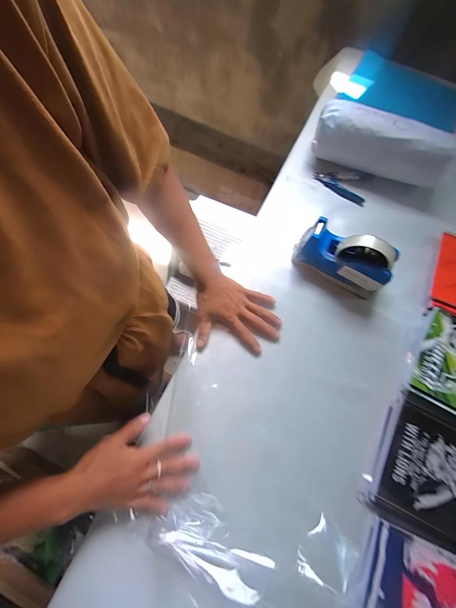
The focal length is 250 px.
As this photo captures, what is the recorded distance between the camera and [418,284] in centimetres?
46.2

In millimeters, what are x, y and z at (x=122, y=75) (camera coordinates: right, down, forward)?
(-103, -223, 242)

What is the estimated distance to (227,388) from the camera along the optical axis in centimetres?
41.7

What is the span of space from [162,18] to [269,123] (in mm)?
518

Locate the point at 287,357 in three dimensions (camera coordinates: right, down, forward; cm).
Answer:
(10.5, 9.4, 43.5)

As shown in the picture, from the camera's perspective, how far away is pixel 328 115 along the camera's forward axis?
0.473 m

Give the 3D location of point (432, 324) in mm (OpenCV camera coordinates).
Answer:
(356, 36, 431)

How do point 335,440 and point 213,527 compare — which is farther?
point 335,440

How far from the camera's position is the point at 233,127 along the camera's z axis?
3.707ft

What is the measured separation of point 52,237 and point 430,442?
0.552 m

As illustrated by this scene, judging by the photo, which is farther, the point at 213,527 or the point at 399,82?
the point at 399,82

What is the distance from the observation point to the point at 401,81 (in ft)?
2.184

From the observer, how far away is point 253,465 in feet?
1.278

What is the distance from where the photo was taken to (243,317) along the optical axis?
1.414 feet

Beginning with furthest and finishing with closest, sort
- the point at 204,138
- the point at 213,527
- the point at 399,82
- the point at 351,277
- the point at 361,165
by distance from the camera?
the point at 204,138 → the point at 399,82 → the point at 361,165 → the point at 351,277 → the point at 213,527

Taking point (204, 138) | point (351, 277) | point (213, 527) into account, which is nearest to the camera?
point (213, 527)

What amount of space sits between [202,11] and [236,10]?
0.475 ft

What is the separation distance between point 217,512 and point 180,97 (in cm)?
144.8

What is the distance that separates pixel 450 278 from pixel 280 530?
1.689 feet

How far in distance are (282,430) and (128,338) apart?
0.289m

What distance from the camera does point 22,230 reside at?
17.3 cm

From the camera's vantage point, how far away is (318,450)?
0.391 metres

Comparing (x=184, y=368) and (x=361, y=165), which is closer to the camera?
(x=184, y=368)
